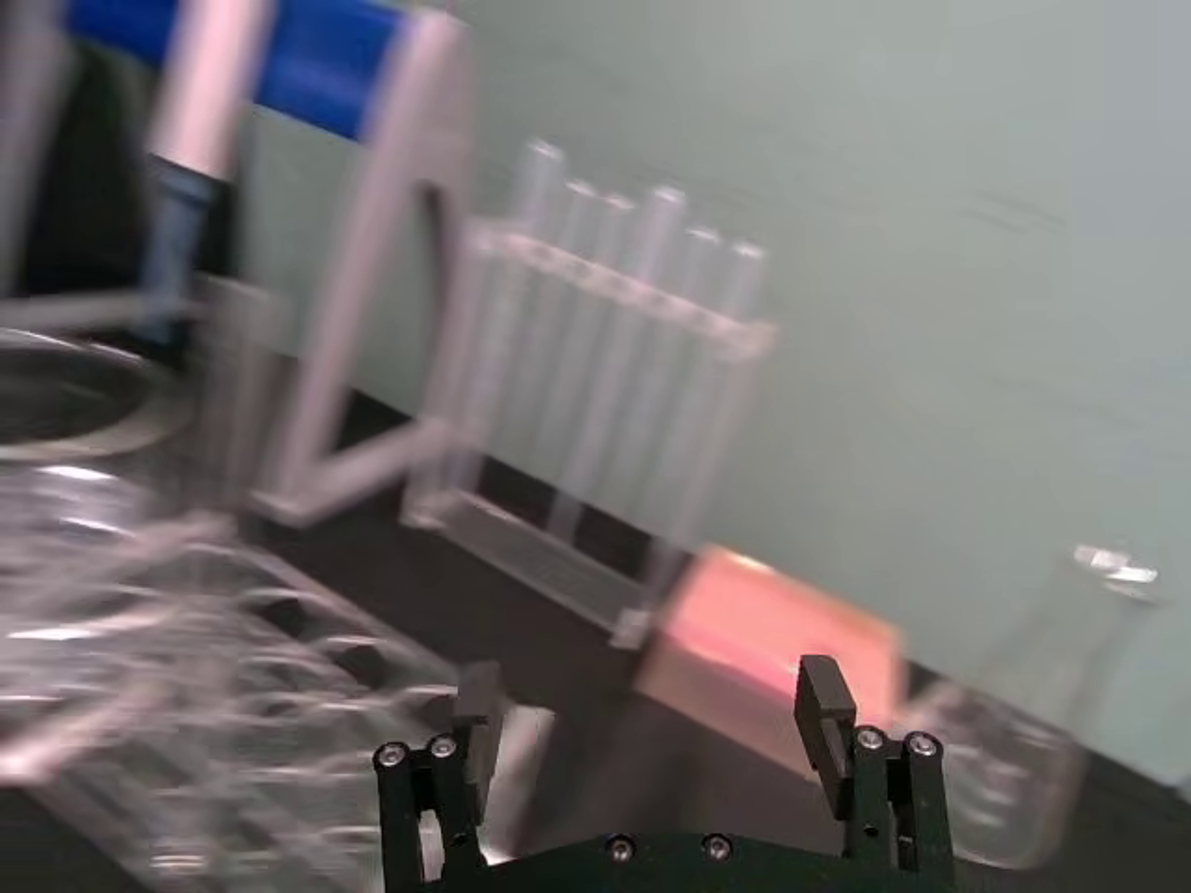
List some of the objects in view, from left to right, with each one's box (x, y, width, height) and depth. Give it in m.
1. pipette: [141, 0, 133, 340]; 0.379 m
2. white pipette stand: [255, 9, 220, 516]; 0.376 m
3. test tube rack: [404, 141, 370, 506]; 0.426 m
4. pink box: [636, 547, 270, 229]; 0.373 m

